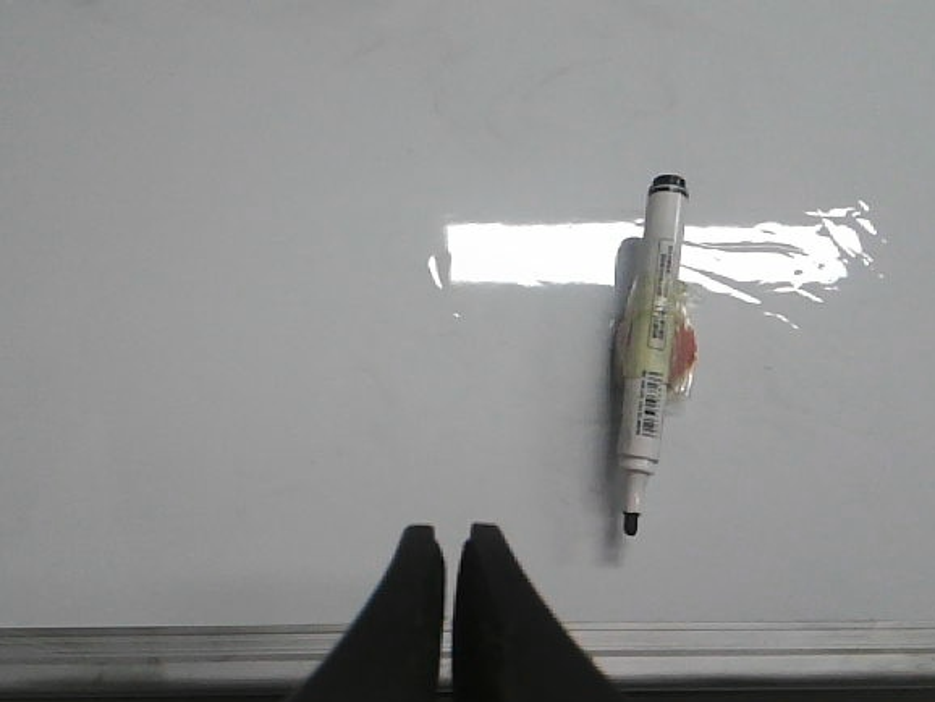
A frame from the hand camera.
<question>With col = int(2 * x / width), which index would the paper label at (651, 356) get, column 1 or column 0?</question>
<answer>column 1</answer>
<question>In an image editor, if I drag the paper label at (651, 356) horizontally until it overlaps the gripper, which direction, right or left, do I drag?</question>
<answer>left</answer>
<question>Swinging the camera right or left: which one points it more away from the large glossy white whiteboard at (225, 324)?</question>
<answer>right</answer>
